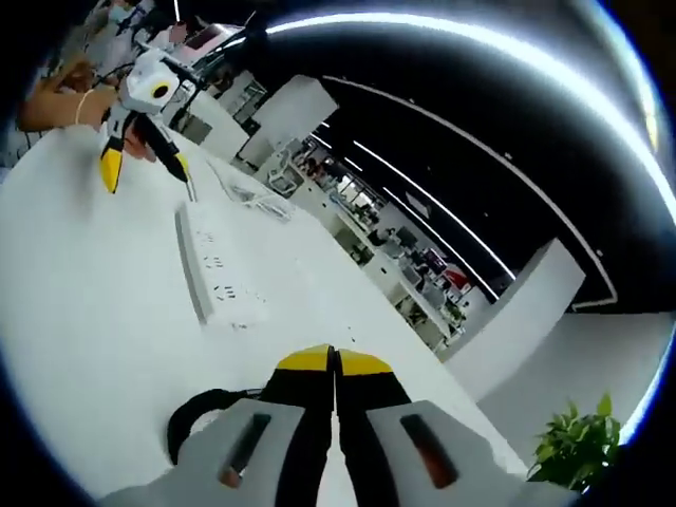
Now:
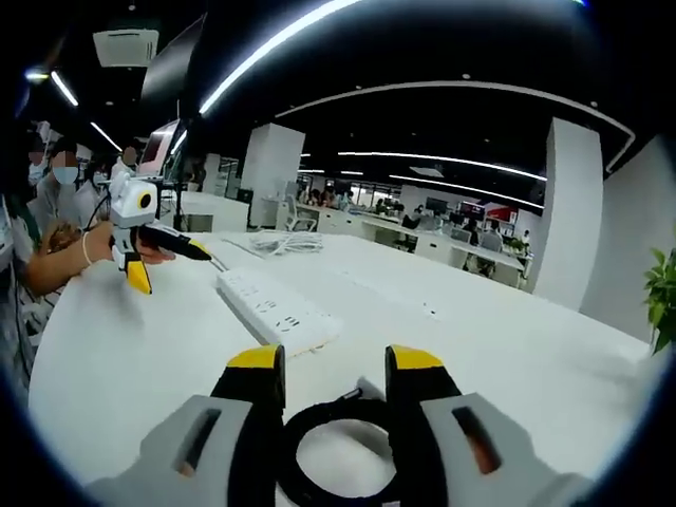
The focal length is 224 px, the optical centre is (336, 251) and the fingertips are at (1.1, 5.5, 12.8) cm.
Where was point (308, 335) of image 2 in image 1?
[239, 312]
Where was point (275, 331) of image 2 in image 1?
[210, 294]
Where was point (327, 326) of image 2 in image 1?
[258, 311]
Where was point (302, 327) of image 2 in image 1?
[236, 303]
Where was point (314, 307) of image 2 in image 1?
[253, 285]
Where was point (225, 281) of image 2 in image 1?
[188, 212]
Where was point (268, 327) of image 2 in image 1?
[206, 288]
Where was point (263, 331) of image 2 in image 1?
[200, 288]
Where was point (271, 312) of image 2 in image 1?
[215, 271]
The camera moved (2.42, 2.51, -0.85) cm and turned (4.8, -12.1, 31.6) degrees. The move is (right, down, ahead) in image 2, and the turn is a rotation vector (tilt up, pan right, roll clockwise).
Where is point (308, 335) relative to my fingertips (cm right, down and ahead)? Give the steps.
In image 1: (239, 312)
Lens distortion: too large to triangulate
Estimated depth ≈ 23.1 cm
Right of the camera ≈ -3.0 cm
Down from the camera ≈ 9.1 cm
From the fingertips = (right, down, depth) - fingertips = (-3.0, 9.1, 23.1) - (1.1, 5.5, 12.8) = (-4.1, 3.6, 10.3) cm
If I closed now, would that point be between the fingertips? no
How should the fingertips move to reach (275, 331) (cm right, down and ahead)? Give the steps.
In image 1: (210, 294)
Lens distortion: too large to triangulate
Estimated depth ≈ 22.3 cm
Right of the camera ≈ -6.6 cm
Down from the camera ≈ 8.5 cm
From the fingertips = (right, down, depth) - fingertips = (-6.6, 8.5, 22.3) - (1.1, 5.5, 12.8) = (-7.7, 3.0, 9.5) cm
If I closed now, would that point be between the fingertips? no
